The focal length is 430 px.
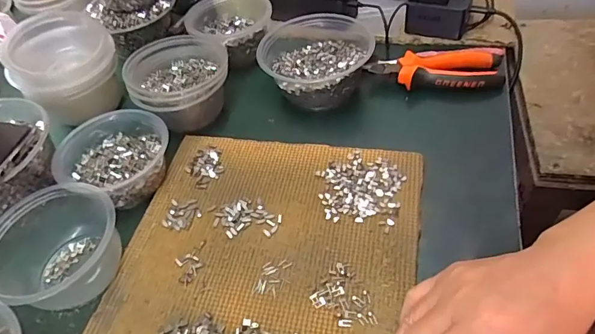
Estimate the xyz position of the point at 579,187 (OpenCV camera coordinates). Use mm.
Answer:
(287, 21, 437)

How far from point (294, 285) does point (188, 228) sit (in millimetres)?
123

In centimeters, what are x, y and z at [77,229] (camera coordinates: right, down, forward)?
(-21.6, 6.2, 42.0)

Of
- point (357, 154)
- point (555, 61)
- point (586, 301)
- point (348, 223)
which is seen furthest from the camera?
point (555, 61)

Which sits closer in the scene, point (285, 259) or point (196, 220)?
point (285, 259)

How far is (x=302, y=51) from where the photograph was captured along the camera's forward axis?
1.805ft

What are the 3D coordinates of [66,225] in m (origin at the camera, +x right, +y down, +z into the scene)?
(-0.229, 0.058, 0.424)

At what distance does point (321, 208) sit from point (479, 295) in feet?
0.594

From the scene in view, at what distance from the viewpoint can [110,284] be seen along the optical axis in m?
0.387

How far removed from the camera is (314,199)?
0.419 metres

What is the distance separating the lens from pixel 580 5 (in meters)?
0.686

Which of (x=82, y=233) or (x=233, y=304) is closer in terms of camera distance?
(x=233, y=304)

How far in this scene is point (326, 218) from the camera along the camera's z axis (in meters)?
0.402

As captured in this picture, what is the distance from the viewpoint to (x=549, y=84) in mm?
528

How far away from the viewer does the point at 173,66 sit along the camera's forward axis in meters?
0.528

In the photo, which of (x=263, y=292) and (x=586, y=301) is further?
(x=263, y=292)

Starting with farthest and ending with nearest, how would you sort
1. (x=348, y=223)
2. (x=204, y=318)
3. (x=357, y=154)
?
(x=357, y=154) → (x=348, y=223) → (x=204, y=318)

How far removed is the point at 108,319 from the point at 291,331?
0.158 meters

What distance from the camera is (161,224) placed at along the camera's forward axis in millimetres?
420

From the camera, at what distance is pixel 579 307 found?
0.820 ft

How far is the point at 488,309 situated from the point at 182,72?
1.378 feet

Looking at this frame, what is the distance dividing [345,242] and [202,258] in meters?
0.131

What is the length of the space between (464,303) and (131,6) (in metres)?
0.561
